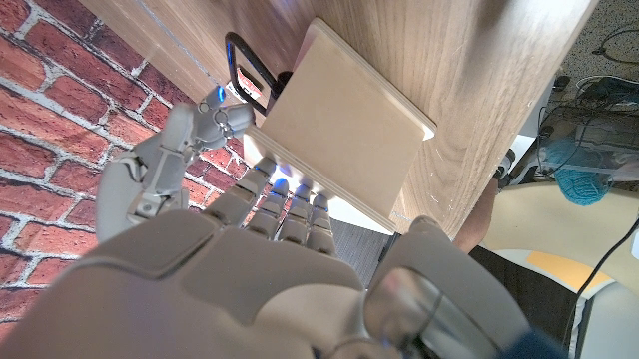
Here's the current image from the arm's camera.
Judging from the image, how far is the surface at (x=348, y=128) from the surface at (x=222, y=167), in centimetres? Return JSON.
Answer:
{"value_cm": 76.8}
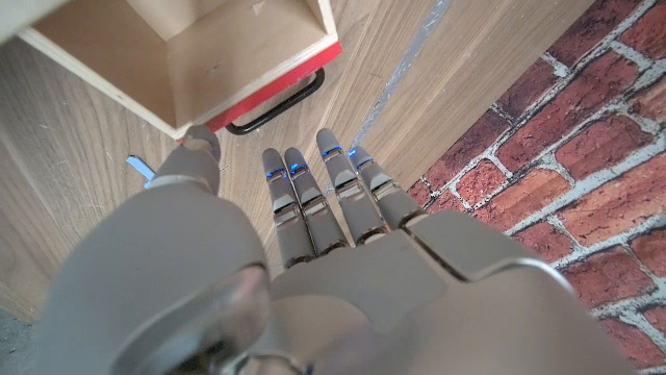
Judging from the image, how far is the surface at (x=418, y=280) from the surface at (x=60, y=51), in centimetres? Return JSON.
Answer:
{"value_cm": 14.9}
